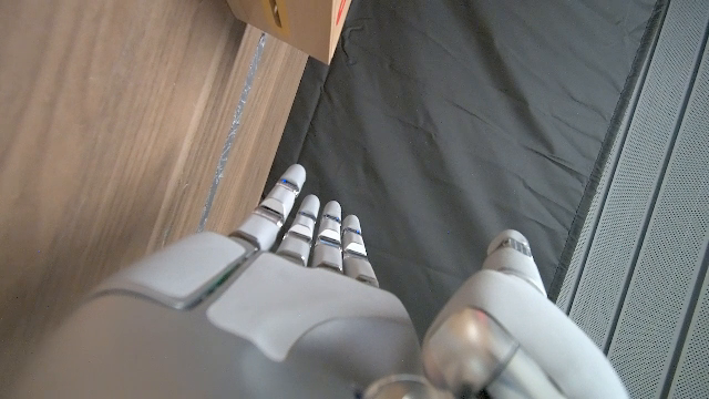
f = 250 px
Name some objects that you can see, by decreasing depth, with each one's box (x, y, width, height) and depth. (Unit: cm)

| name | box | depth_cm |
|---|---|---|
| black fabric sheet | [267, 0, 387, 335] | 60.9 |
| cardboard box | [227, 0, 124, 64] | 18.1 |

